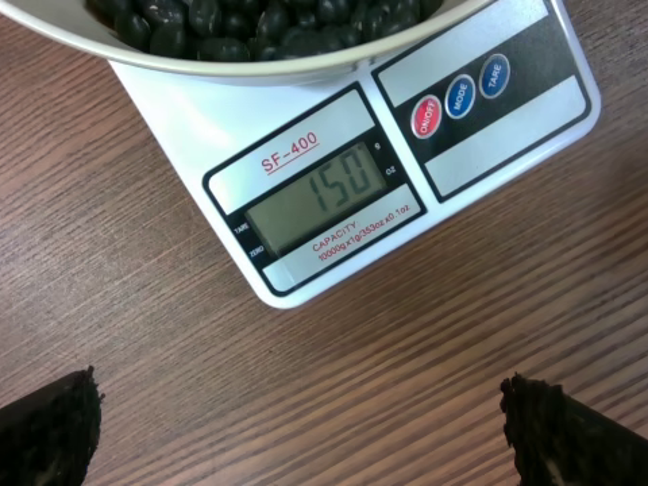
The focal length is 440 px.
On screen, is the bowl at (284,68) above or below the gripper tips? above
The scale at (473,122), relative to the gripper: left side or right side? right
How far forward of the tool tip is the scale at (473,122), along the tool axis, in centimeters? 9.6
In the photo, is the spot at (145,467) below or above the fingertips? below
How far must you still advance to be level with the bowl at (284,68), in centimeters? 1.4
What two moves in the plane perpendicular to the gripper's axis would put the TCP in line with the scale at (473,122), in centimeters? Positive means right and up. (6.0, 4.1)
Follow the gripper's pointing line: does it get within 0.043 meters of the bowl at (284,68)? nope
